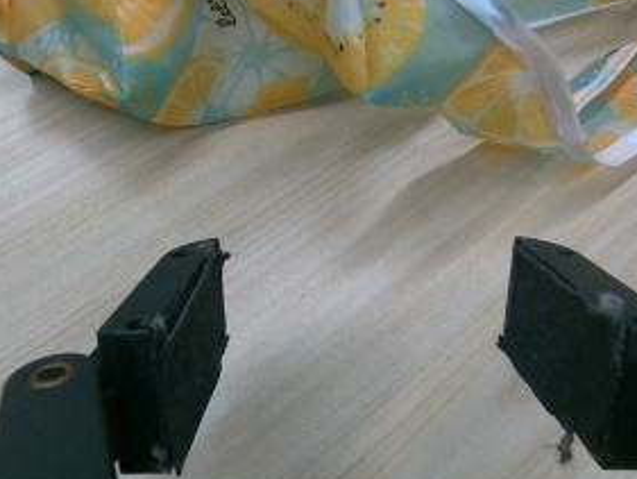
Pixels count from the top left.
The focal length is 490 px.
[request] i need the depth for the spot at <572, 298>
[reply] About 7.6 centimeters from the camera.
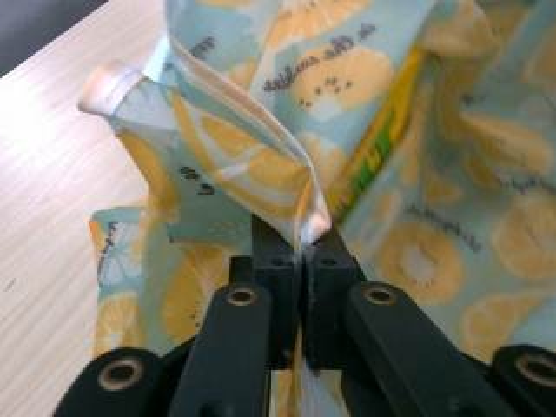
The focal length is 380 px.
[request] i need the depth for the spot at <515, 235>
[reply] About 20.7 centimeters from the camera.
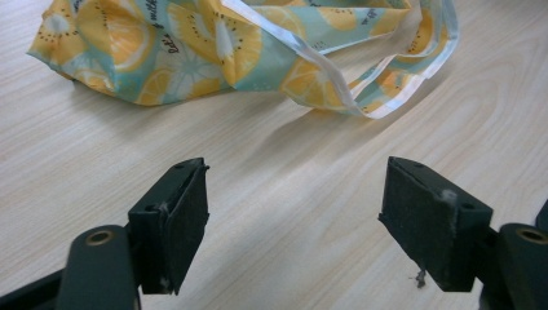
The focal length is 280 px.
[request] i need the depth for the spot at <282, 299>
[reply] About 12.2 centimeters from the camera.
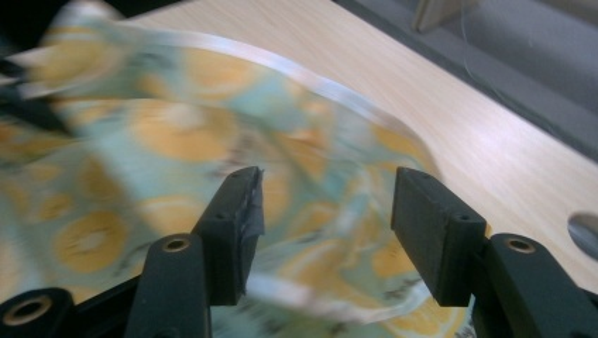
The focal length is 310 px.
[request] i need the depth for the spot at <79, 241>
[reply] About 23.9 centimeters from the camera.
